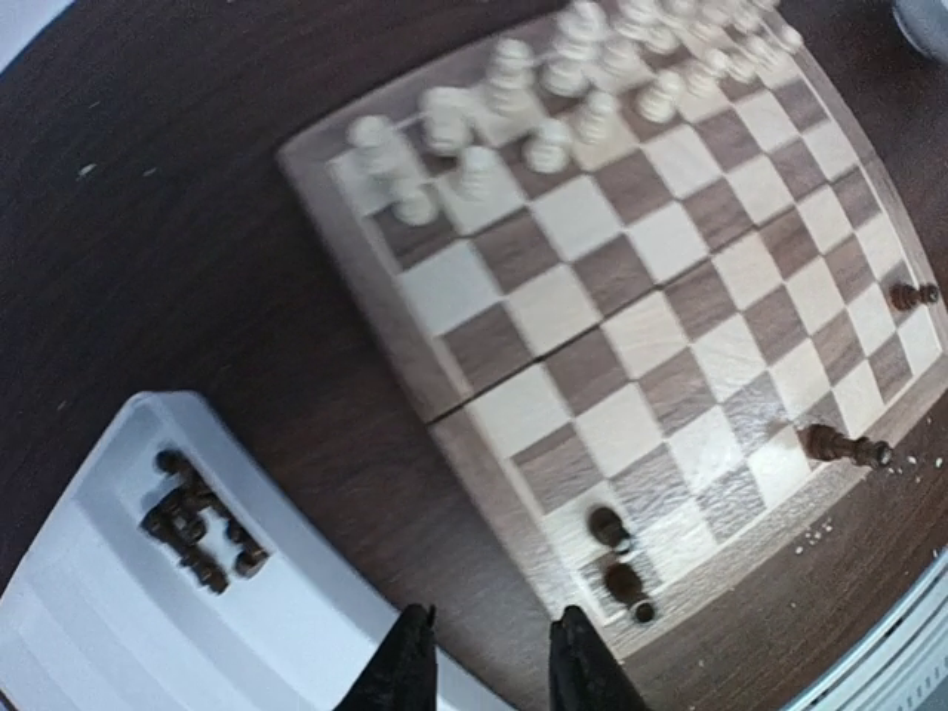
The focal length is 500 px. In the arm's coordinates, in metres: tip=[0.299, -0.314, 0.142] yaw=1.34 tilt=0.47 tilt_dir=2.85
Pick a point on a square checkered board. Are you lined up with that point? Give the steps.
Square checkered board: pixel (640, 314)
Spot straight below the gripper: (483, 509)
Gap right in the image ≈ 0.066 m
Gap up in the image ≈ 0.082 m
Image right, in the arm's axes = (cos(yaw), sin(yaw)) = (cos(1.34), sin(1.34)) = (0.229, 0.973)
Image up, in the arm's axes = (-sin(yaw), cos(yaw)) = (-0.973, 0.229)
Move = gap right × image right + gap up × image up = 0.066 × (0.229, 0.973) + 0.082 × (-0.973, 0.229) = (-0.065, 0.083) m
Target = tip + move = (0.299, -0.314) + (-0.065, 0.083) = (0.234, -0.231) m
Distance to move = √((-0.065)² + 0.083²) = 0.105 m
Lined up (within 0.02 m)? 0.105 ≥ 0.02, so no
